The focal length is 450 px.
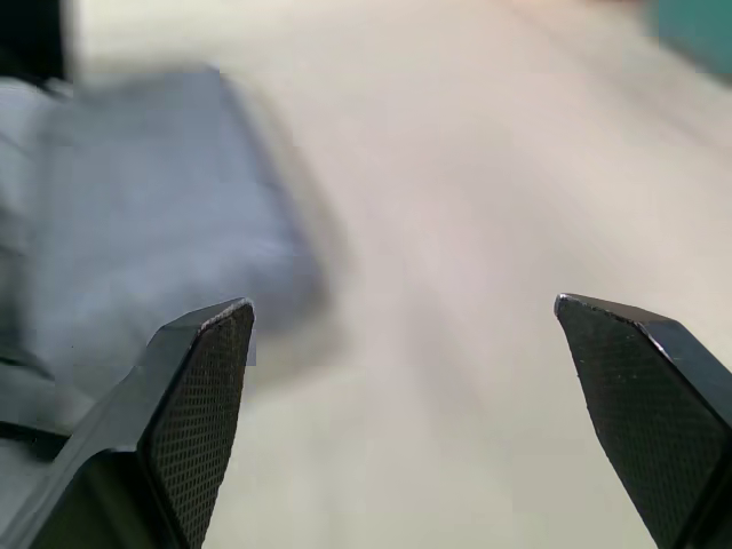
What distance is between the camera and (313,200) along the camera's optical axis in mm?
262

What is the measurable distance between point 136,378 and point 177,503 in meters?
0.018

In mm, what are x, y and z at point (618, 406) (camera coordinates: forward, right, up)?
(77, 44, -23)

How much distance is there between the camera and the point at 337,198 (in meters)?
0.262

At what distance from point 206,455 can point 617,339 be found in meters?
0.072

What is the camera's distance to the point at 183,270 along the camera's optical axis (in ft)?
0.652

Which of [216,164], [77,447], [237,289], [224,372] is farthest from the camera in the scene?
[216,164]

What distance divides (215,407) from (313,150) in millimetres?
242

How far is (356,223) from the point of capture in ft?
0.812

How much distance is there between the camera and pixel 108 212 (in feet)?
0.732

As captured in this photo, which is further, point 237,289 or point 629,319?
point 237,289

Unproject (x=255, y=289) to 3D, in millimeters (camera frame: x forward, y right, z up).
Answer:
(200, -50, -7)

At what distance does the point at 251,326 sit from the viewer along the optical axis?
0.334 ft

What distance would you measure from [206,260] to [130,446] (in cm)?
15.7

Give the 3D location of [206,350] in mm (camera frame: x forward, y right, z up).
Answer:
(73, -26, -12)

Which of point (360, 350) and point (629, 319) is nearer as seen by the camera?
point (629, 319)

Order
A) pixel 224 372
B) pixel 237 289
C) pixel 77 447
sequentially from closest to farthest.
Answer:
1. pixel 77 447
2. pixel 224 372
3. pixel 237 289

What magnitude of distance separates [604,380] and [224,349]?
7.0 centimetres

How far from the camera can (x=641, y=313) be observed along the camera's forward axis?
0.256 feet

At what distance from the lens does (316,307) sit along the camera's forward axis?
0.686ft

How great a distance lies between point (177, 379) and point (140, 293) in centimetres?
14.9

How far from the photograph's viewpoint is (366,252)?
23.4 cm

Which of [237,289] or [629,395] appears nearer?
[629,395]
